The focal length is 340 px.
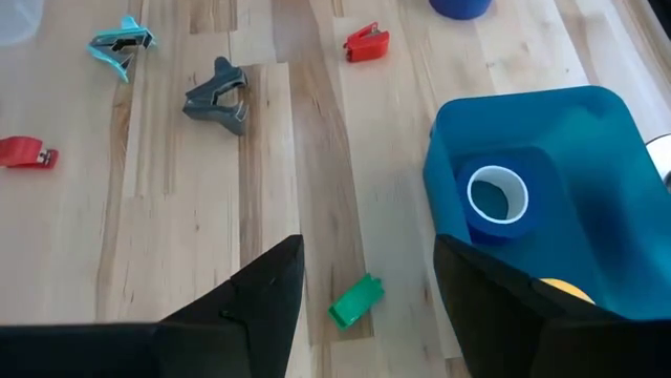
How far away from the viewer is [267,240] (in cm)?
24.8

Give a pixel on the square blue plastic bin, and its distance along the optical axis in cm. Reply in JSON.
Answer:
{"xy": [582, 137], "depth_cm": 24.7}

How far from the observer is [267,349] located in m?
0.071

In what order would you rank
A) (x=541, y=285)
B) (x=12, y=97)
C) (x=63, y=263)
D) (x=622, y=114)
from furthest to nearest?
(x=12, y=97)
(x=63, y=263)
(x=622, y=114)
(x=541, y=285)

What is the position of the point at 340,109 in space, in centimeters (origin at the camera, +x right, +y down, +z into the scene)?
(-0.2, -6.8, 28.7)

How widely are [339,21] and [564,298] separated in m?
0.315

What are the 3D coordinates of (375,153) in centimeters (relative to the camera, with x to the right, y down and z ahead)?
(2.7, -3.0, 27.4)

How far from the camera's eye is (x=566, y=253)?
249 mm

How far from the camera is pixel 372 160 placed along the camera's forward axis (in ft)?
0.893

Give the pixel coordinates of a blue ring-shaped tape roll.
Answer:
(497,200)

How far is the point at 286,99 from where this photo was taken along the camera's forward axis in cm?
28.9

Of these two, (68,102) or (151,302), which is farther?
(68,102)

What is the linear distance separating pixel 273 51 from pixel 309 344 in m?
0.244

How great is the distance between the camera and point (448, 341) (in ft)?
0.748

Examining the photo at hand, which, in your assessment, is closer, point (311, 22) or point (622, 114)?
point (622, 114)

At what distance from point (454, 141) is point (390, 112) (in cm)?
6.1

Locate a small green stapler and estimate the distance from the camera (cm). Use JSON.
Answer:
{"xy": [356, 300], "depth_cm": 22.1}

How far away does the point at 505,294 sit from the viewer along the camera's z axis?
6.8 centimetres

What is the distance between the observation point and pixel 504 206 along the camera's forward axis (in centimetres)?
25.3

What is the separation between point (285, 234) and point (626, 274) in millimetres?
238
